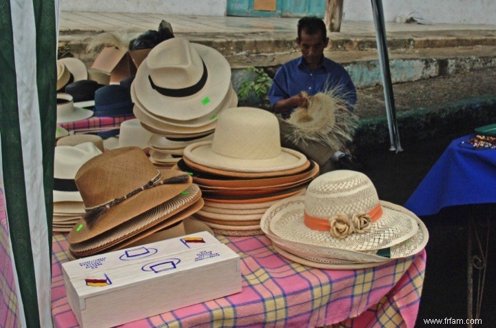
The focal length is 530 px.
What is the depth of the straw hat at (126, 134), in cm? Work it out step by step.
Endpoints: (103, 141), (149, 140)
Actual size ~ 27.4 cm
Size in pixels = sqrt((149 - 103)**2 + (141 - 140)**2) = 46 px
Distance from the camera = focal length * actual size / size in pixels = 530 * 27.4 / 46 = 315.7 cm
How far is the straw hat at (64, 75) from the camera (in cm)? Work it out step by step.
Endpoints: (59, 60), (59, 91)
Actual size ~ 26.6 cm
Size in pixels = 91 - 60 = 31 px
Distance from the camera = focal length * actual size / size in pixels = 530 * 26.6 / 31 = 454.8 cm
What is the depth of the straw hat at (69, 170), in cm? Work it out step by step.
Endpoints: (78, 144), (78, 201)
Actual size ~ 23.9 cm
Size in pixels = 201 - 144 = 57 px
Distance from the camera = focal length * actual size / size in pixels = 530 * 23.9 / 57 = 222.2 cm
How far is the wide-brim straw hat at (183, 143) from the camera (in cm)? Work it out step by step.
Endpoints: (149, 140), (211, 139)
Actual size ~ 30.9 cm
Size in pixels = sqrt((211 - 149)**2 + (140 - 139)**2) = 62 px
Distance from the camera = focal length * actual size / size in pixels = 530 * 30.9 / 62 = 264.1 cm
